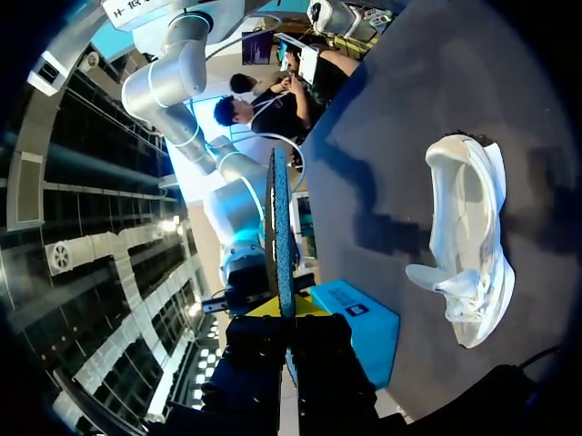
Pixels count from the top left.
- the spot at 336,273 depth value (cm): 78.1
- the spot at 371,171 / the spot at 146,152 distance (cm): 647.2
- farther from lens, the spot at 160,189 or the spot at 340,285: spot at 160,189
